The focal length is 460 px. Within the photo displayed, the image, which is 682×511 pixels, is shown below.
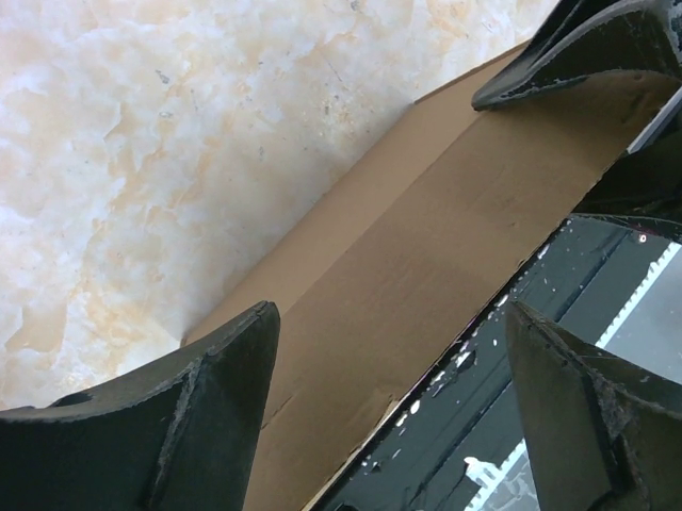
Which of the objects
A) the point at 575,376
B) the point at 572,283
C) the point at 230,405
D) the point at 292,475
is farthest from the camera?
the point at 572,283

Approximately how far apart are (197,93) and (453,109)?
19.0 centimetres

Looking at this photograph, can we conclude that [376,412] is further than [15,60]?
No

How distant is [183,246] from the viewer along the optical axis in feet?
1.125

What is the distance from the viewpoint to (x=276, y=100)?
1.151 ft

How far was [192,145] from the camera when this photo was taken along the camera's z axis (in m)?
0.339

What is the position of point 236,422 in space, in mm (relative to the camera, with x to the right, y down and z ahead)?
(-25, 40, 113)

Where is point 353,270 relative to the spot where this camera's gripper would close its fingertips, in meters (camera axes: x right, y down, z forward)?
(-0.011, -0.013, 0.035)

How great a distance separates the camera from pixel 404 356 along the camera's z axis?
0.148 meters

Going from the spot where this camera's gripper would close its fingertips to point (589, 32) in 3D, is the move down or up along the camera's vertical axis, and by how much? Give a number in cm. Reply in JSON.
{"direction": "up", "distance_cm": 8.6}

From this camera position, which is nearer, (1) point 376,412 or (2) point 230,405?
(2) point 230,405

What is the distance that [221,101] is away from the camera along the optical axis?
34.1cm

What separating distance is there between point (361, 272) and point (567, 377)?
0.098 metres

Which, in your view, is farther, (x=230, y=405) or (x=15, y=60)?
(x=15, y=60)

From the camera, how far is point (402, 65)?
37.3cm

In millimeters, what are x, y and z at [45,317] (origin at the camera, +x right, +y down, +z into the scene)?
(-194, 41, 325)

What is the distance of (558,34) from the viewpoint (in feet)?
0.528

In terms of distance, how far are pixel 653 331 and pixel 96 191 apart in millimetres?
535

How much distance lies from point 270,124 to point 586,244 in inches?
12.57

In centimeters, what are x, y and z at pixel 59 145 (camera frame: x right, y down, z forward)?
(-18.2, -7.2, 31.9)

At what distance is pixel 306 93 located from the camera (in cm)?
35.6

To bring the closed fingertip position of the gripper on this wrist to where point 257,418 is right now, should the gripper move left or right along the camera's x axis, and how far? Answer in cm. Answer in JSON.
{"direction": "left", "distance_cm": 3.9}

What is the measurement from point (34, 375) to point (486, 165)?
1.050 feet

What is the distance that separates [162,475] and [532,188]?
147mm

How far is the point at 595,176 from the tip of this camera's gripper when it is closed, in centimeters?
9.1

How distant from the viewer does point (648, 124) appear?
0.535 feet

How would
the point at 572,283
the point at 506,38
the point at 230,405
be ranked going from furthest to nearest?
the point at 572,283 > the point at 506,38 > the point at 230,405
